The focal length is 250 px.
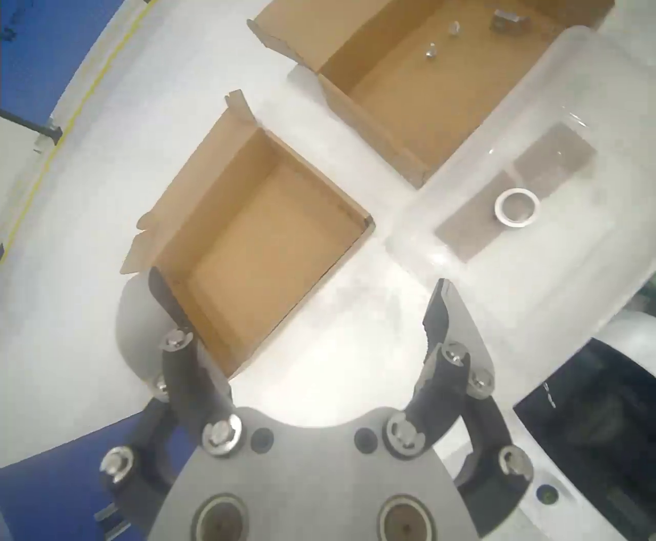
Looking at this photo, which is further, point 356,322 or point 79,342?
point 79,342

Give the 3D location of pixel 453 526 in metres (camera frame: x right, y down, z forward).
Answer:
(0.028, 0.053, 0.046)

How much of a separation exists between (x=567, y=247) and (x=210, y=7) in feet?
8.291

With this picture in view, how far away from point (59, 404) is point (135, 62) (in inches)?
111.23

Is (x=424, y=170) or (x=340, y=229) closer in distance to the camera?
(x=424, y=170)

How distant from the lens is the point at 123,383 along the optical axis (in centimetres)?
154.0

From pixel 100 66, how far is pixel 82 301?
2.120 m

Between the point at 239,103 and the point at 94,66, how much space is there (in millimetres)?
3047

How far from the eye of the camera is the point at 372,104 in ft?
1.215

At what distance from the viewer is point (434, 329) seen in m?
0.106

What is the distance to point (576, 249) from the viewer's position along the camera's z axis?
0.911 feet

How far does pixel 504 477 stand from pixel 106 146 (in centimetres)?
268.5

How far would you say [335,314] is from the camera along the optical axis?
0.369 metres

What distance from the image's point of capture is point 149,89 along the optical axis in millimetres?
1721

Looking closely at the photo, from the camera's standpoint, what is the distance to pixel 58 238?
1.953m

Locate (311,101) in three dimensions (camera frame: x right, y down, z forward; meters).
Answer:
(-0.009, -0.293, 0.416)

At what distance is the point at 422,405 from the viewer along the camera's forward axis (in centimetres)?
7.0

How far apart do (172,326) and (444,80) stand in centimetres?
45.5

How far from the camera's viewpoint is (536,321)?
0.285 m

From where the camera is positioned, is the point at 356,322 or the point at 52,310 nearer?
the point at 356,322

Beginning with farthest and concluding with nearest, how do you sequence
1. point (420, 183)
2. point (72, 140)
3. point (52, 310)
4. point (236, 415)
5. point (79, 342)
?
point (72, 140) → point (52, 310) → point (79, 342) → point (420, 183) → point (236, 415)

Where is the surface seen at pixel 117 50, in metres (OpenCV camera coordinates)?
(-1.771, -1.960, 1.953)

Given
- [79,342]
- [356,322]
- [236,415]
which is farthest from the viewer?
[79,342]
